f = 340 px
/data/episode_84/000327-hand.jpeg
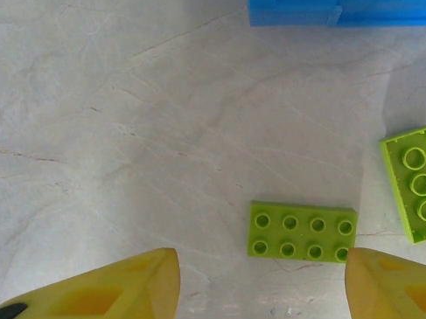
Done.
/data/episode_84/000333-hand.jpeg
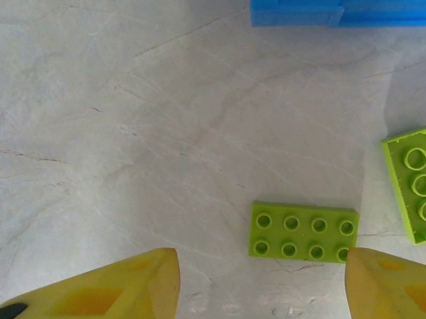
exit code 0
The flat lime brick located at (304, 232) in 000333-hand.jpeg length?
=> Approx. 0.062 metres
